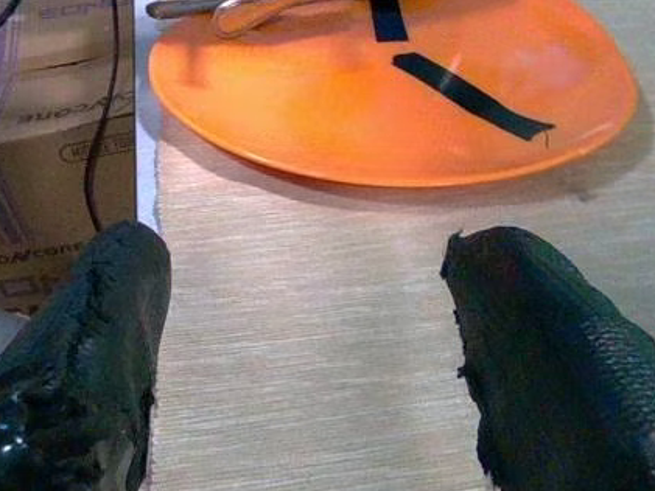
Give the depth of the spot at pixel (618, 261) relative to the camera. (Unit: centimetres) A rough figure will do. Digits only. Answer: 25
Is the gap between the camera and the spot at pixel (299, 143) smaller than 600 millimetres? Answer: yes
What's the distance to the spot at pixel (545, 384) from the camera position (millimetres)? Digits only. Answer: 74
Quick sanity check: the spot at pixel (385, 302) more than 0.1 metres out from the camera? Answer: yes
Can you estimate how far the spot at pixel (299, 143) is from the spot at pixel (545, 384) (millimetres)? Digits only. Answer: 221
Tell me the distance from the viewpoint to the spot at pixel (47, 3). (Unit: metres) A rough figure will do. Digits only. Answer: 0.86
